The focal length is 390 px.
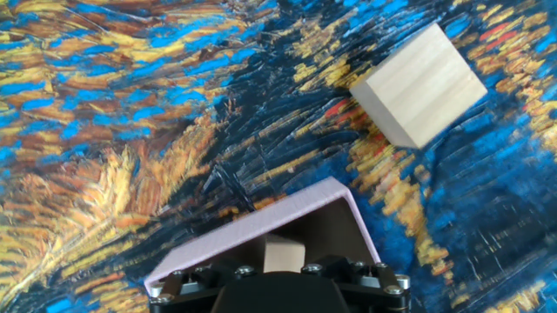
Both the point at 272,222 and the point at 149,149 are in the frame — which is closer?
the point at 272,222

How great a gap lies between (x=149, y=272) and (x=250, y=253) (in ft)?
0.280

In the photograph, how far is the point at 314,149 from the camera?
323 mm

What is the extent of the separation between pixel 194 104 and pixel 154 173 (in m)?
0.064

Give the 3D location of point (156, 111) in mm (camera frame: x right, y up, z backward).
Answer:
(-100, 40, -313)

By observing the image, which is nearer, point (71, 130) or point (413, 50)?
point (413, 50)

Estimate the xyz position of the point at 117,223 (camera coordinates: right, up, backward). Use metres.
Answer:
(-0.134, -0.049, -0.321)

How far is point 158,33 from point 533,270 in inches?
14.59

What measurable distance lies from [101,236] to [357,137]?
0.223 metres

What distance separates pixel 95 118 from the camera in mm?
313

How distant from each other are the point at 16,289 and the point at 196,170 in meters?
0.179

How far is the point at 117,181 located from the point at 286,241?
14.4 centimetres

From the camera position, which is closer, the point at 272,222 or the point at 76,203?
the point at 272,222

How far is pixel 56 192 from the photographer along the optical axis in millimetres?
317

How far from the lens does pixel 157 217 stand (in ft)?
1.056

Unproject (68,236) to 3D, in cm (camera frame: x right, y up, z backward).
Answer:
(-17.4, -6.0, -32.1)

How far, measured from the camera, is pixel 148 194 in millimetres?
320

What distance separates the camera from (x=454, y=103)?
0.880ft

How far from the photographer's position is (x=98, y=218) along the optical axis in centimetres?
32.0

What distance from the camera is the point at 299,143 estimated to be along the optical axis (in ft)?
1.057

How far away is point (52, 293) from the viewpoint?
325mm
